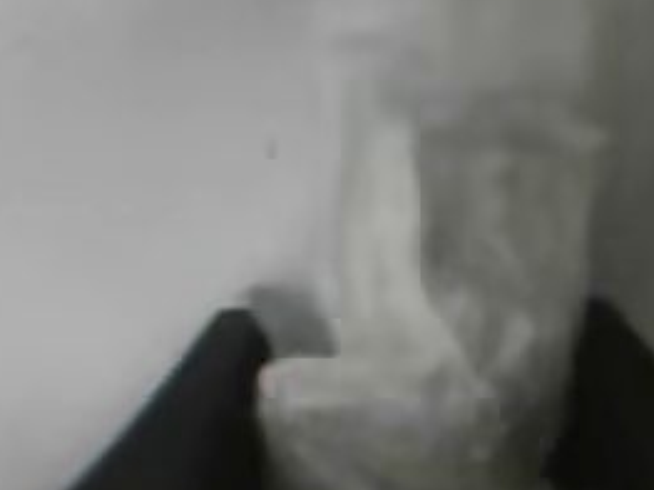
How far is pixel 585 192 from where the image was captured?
11.2cm

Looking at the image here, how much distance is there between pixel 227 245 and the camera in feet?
0.410

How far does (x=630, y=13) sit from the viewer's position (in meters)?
0.108

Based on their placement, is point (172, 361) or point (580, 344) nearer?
point (580, 344)

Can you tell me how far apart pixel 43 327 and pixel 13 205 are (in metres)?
0.014

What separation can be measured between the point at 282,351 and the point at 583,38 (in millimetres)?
41

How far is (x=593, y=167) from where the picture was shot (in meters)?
0.113

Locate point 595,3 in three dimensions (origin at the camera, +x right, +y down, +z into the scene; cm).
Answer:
(2.4, -2.2, 10.8)

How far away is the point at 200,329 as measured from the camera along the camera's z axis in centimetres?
13.0

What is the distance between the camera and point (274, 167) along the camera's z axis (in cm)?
12.0

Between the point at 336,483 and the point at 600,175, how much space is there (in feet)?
0.126

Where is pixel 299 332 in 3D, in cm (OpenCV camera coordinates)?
(-0.3, 0.9, 12.8)

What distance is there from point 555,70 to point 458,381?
0.098ft

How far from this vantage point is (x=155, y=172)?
12.4 centimetres

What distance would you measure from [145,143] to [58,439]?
0.038m

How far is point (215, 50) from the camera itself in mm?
117

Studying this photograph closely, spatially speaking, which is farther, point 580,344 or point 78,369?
point 78,369

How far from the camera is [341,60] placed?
111 millimetres

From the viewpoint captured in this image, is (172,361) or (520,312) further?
(172,361)

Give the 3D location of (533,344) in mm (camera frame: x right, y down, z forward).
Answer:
(18, 9, 106)
